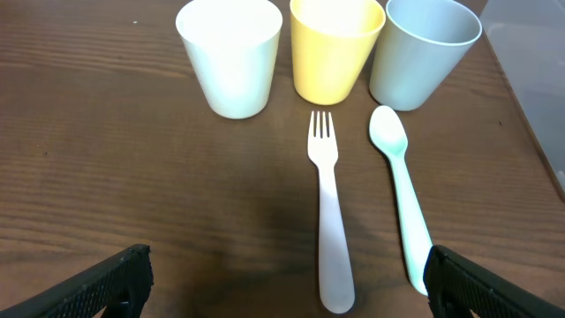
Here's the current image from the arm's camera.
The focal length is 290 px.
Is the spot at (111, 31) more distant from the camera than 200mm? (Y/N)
Y
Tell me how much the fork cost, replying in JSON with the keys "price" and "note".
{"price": null, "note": "The photo can't show what the fork cost."}
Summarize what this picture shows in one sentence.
Three cups in white, yellow and pale blue stand on a dark wooden table near a white fork and a pale mint spoon, with black gripper fingers at the bottom edge.
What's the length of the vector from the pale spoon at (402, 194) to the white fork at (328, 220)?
63mm
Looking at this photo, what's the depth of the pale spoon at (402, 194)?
223mm
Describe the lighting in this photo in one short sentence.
The scene is lit softly and fairly evenly, with a slight sheen on parts of the table.
